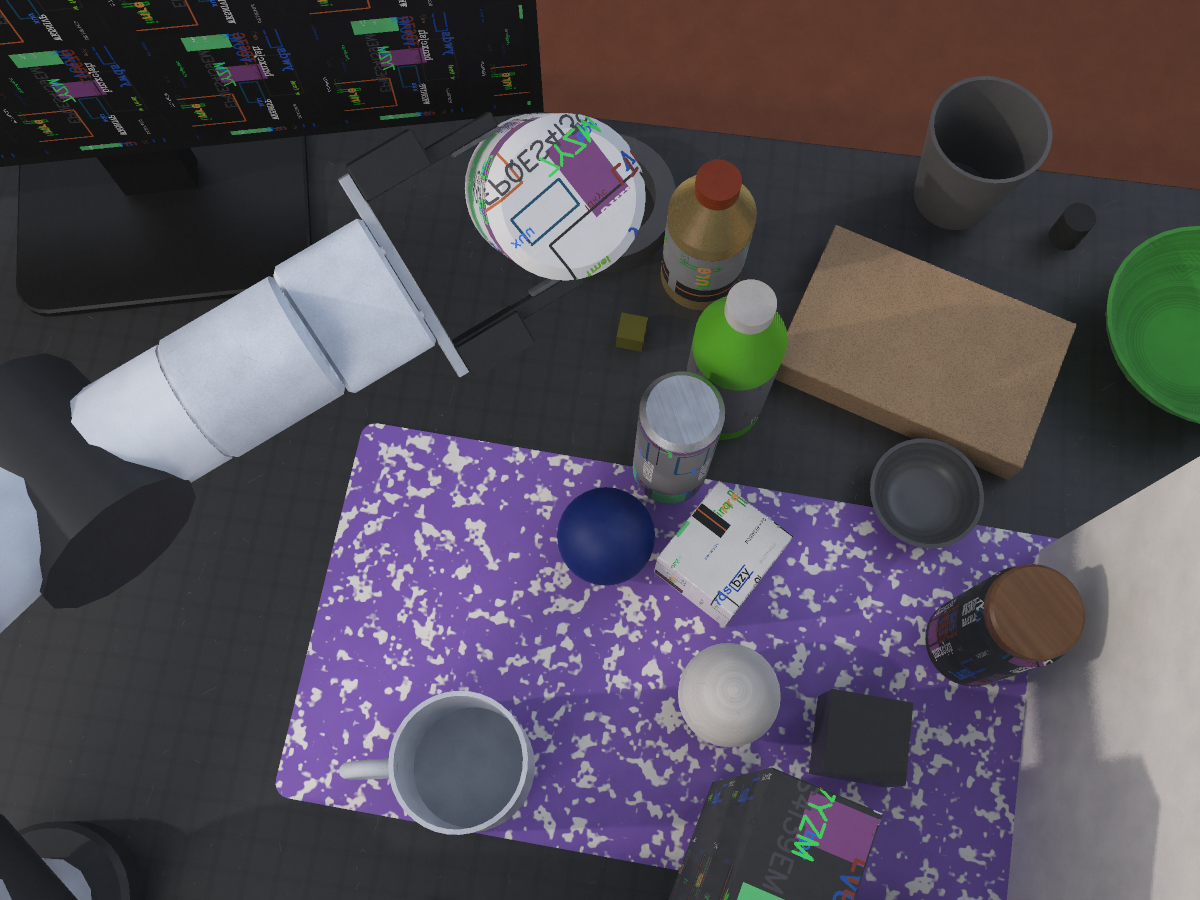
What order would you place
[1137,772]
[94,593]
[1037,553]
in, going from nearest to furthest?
1. [94,593]
2. [1137,772]
3. [1037,553]

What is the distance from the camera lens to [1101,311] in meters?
0.89

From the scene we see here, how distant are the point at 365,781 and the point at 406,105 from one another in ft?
1.51

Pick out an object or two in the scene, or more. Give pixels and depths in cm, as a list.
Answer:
- cup [982, 146]: 90.2 cm
- bowl [927, 493]: 84.6 cm

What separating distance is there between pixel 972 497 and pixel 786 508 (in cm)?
13.0

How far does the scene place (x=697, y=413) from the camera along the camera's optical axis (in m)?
0.73

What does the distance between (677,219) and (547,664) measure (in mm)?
316

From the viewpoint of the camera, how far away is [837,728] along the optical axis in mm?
752

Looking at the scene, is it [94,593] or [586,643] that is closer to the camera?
[94,593]

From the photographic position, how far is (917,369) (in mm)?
846

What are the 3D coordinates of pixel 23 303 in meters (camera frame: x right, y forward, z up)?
(-0.429, 0.882, 0.109)

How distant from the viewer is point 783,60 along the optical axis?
2.01 m

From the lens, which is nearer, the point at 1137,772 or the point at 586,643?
the point at 1137,772

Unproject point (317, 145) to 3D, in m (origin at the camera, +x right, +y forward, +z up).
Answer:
(-0.222, 0.932, 0.239)

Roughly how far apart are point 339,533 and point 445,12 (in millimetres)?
358

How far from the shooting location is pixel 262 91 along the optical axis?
2.581 feet

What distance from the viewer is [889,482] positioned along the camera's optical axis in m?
0.85

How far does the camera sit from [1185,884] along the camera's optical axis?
1.796ft
